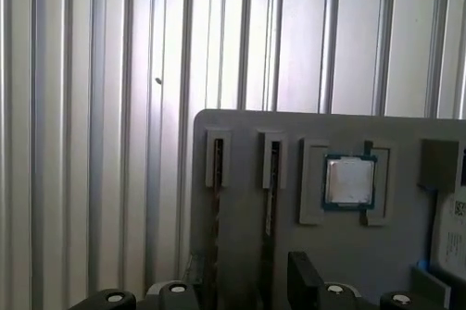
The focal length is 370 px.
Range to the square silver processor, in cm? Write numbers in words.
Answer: Twenty-four centimetres.
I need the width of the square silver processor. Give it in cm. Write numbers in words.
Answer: Three centimetres.
